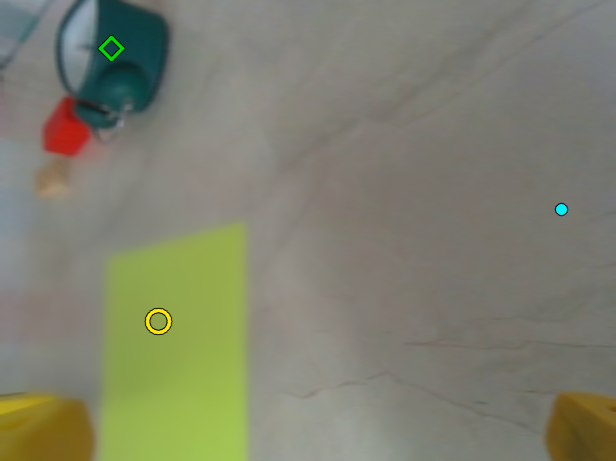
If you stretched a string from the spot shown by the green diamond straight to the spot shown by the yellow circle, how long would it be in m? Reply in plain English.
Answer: That's roughly 0.201 m.
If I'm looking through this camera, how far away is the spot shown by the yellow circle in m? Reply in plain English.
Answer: Estimated at 0.332 m.
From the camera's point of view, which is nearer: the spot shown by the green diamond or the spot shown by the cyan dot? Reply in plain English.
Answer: The spot shown by the cyan dot, by the look of it.
